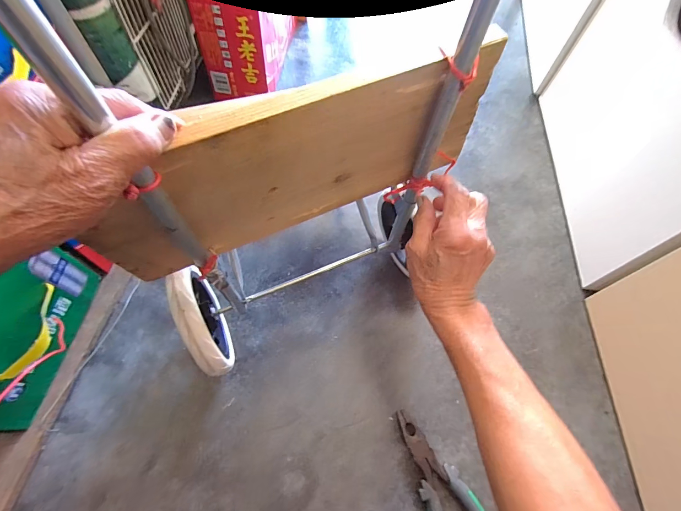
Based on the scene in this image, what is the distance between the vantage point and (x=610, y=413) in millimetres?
450

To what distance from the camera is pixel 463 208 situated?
284 mm

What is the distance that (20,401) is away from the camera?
39.3 cm

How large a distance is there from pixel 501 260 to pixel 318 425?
395 millimetres

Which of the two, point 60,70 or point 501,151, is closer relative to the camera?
point 60,70

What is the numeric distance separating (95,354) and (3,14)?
46.3 centimetres

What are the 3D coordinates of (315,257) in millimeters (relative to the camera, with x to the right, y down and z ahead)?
(-41, 3, 553)

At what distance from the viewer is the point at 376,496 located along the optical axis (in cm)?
39.9

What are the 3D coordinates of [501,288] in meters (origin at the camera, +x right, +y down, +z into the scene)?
(0.261, 0.054, 0.539)

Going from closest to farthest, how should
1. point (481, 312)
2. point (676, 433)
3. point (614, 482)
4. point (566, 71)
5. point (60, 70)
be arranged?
point (60, 70), point (481, 312), point (676, 433), point (614, 482), point (566, 71)

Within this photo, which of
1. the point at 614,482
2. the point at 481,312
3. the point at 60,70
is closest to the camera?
the point at 60,70

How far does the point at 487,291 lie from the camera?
53.7cm

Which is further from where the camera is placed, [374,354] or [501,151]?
[501,151]

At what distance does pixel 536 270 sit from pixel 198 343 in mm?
526

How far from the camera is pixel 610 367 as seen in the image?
45.7cm

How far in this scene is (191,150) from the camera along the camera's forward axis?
0.21m

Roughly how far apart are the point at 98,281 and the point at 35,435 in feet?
0.66

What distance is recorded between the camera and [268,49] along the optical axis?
25.43 inches

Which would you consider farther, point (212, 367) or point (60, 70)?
point (212, 367)

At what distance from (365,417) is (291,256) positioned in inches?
10.51

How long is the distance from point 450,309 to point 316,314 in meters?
0.26

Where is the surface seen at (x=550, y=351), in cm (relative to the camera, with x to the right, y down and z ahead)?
(31.1, 14.2, 49.3)

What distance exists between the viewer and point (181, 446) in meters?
0.42
